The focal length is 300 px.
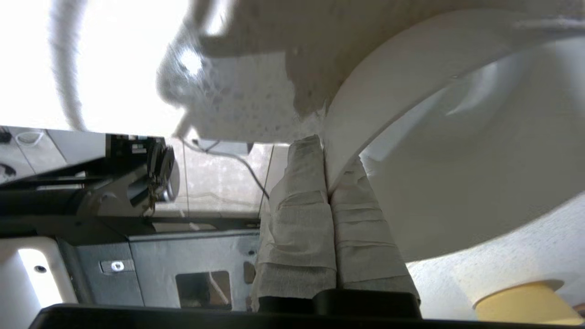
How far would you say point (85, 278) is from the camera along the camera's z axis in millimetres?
269

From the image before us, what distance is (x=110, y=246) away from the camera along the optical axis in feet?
0.86

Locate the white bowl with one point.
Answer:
[457,160]

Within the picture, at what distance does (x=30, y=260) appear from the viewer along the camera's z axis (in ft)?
0.82

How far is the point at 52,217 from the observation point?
0.28m

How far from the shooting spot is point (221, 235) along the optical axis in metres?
0.28

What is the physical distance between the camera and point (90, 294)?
0.28 metres

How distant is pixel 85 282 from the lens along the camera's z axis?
0.886 ft
